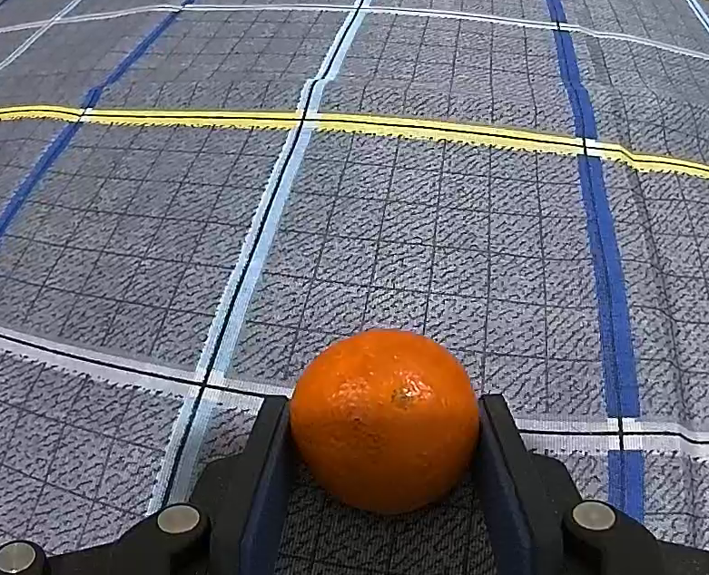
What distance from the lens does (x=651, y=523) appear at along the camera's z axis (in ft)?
0.345

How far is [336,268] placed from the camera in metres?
0.158

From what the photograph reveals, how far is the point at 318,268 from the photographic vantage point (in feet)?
0.518

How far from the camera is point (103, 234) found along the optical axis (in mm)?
172

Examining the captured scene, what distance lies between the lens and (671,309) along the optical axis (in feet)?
0.468

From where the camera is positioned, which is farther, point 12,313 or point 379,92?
point 379,92

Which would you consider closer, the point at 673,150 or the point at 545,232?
the point at 545,232

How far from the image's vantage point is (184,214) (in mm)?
175

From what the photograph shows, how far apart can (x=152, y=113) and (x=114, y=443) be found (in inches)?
5.58

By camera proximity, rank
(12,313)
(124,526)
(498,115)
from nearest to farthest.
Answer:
(124,526)
(12,313)
(498,115)

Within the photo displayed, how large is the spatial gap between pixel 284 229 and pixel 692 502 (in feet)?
0.448

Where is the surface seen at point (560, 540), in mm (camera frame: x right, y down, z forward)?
(30, 38, 73)

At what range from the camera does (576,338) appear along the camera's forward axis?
139mm

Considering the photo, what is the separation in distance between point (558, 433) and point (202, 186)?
0.135 m

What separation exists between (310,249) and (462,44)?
13.8 cm

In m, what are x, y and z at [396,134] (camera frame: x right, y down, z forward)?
(0.015, -0.055, 0.194)

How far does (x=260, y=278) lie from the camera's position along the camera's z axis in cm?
15.7

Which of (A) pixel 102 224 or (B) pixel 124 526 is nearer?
(B) pixel 124 526

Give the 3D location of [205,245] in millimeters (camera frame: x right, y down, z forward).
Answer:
(-45, -13, 166)

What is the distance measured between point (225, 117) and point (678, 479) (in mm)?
195

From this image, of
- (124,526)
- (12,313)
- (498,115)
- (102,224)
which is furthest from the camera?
(498,115)

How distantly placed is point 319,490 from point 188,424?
0.037 meters

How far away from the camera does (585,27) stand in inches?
9.76
